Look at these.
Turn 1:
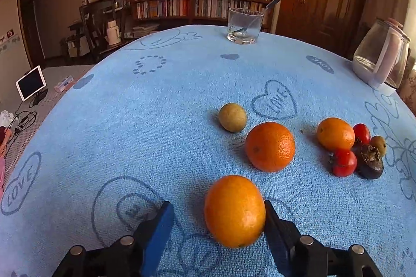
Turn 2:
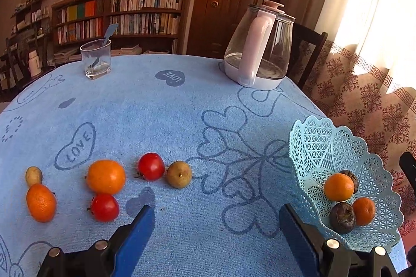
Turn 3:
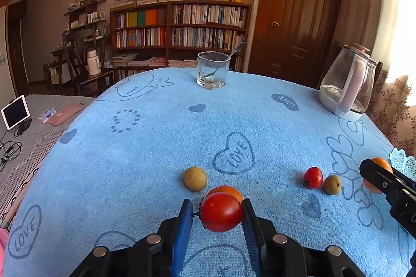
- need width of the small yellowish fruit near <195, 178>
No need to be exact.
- I'd put it at 27 mm.
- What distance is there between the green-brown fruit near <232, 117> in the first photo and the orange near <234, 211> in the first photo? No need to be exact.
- It's about 91 mm.
